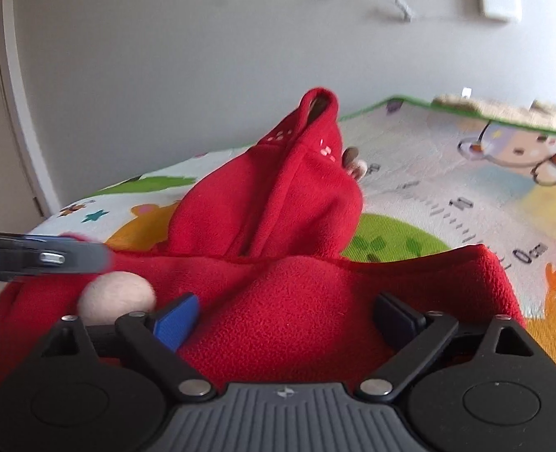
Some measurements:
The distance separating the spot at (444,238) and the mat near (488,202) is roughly 10.8 cm.
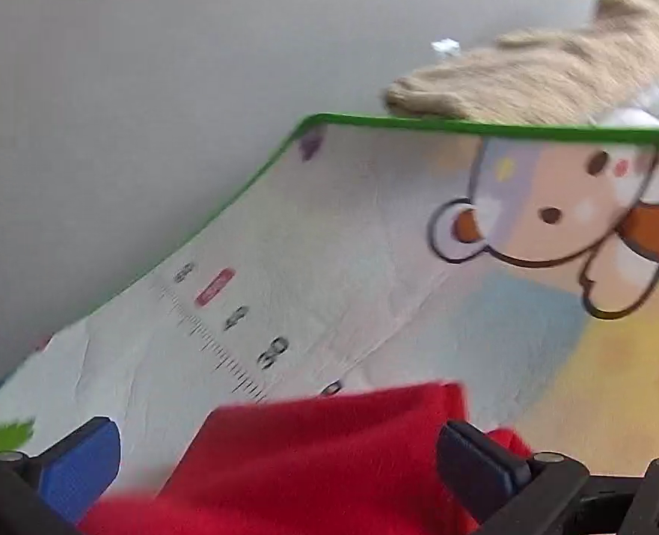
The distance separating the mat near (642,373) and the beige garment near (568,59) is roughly 36.7 cm.
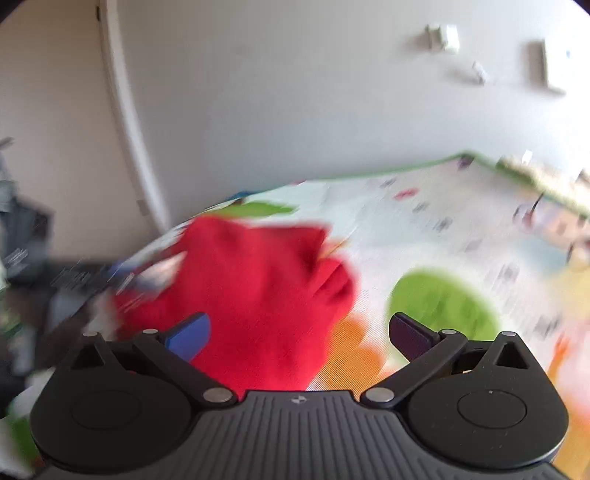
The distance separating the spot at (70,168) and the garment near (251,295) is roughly 142.0 cm.
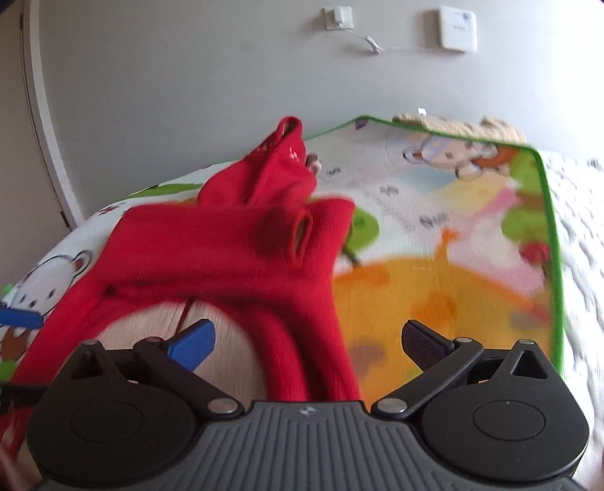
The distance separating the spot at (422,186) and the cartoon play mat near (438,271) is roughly 22.8 cm.
